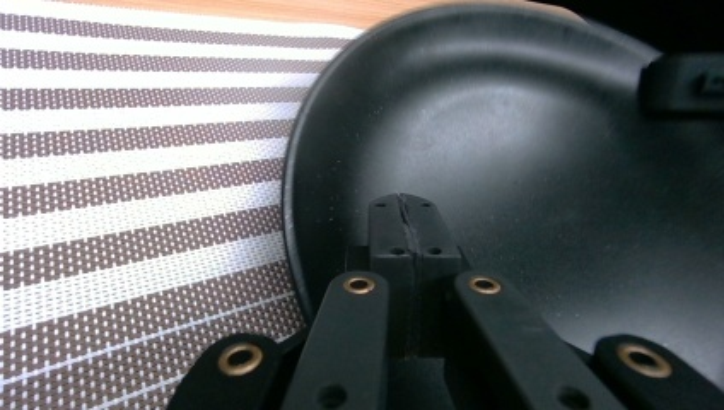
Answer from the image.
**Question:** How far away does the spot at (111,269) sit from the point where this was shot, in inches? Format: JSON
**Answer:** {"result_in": 4.1}

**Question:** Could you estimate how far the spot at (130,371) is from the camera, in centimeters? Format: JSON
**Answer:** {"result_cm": 9.1}

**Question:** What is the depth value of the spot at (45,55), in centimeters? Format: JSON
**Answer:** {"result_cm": 14.2}

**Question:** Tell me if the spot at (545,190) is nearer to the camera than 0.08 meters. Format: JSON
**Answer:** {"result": false}

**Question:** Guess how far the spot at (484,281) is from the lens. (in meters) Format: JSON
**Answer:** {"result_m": 0.070}

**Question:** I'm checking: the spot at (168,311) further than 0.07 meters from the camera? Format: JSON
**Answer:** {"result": true}

